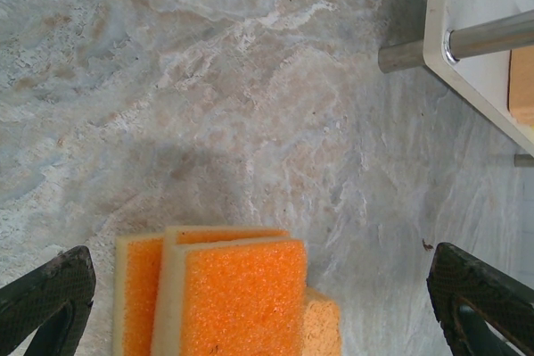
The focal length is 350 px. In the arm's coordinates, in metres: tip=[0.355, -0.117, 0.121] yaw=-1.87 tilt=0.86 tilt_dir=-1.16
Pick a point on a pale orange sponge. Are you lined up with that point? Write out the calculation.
Pale orange sponge: pixel (322, 335)
Going straight down, the gripper lands at: (116, 214)
Gap right in the image ≈ 0.128 m
Gap up in the image ≈ -0.092 m
Image right, in the arm's axes = (cos(yaw), sin(yaw)) = (cos(-1.87), sin(-1.87)) = (-0.295, -0.956)
Image up, in the arm's axes = (-sin(yaw), cos(yaw)) = (0.956, -0.295)
Move = gap right * image right + gap up * image up = 0.128 * (-0.295, -0.956) + (-0.092) * (0.956, -0.295) = (-0.126, -0.095) m
New position = tip + move = (0.355, -0.117) + (-0.126, -0.095) = (0.229, -0.212) m
Length of the move = sqrt((-0.126)^2 + (-0.095)^2) = 0.158 m
Lined up (within 0.02 m)? 0.158 >= 0.02, so no
